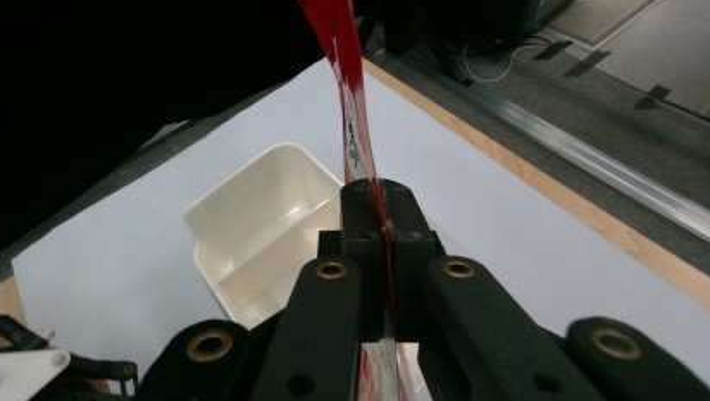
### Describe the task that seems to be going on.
A robot gripper seems to be holding up a piece of red and clear plastic packaging above a table.

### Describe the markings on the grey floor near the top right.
The floor has several dark strips that look like tape on it.

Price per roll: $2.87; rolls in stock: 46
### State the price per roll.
$2.87

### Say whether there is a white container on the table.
Yes, there is.

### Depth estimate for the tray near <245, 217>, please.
~37.6 centimeters.

